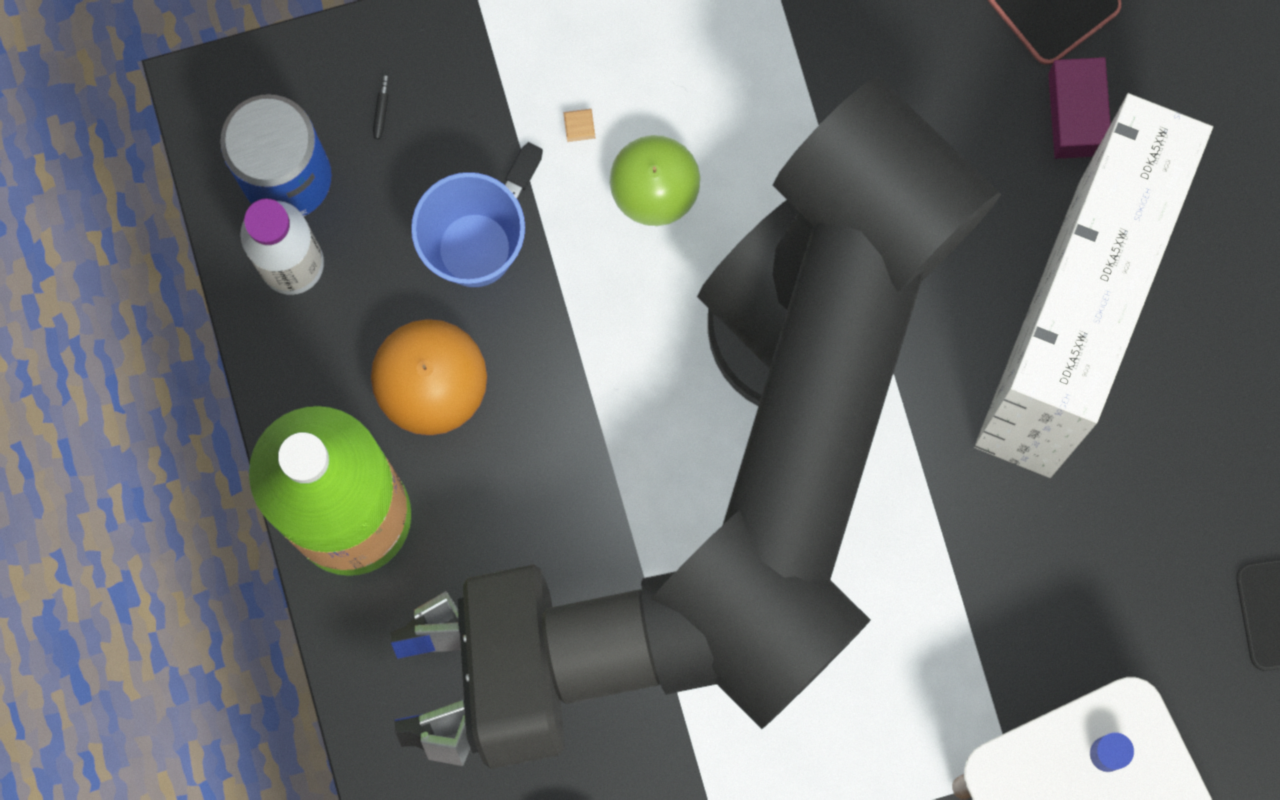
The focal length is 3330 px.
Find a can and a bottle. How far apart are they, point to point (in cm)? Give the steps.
Can: at (276, 153), depth ≈ 232.7 cm
Bottle: at (330, 490), depth ≈ 213.7 cm
Gap across the image ≈ 23.7 cm
Depth gap = 232.7 - 213.7 = 19.0 cm
Total distance = √(gap across the image² + depth gap²) = √(23.7² + 19.0²) = 30.4 cm
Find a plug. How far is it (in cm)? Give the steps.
Position in the image: (523, 168)
Edges: (511, 191), (535, 146)
Size in pixels = √((535 - 511)² + (191 - 146)²) = 51 px
Real size ≈ 3.7 cm
Distance from the camera = focal length · real size / size in pixels = 3330 · 3.7 / 51 = 241.6 cm
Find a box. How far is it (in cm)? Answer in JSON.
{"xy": [1093, 287], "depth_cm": 215.2}
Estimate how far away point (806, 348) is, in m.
2.168
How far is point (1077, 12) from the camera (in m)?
2.453
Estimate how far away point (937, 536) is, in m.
2.402
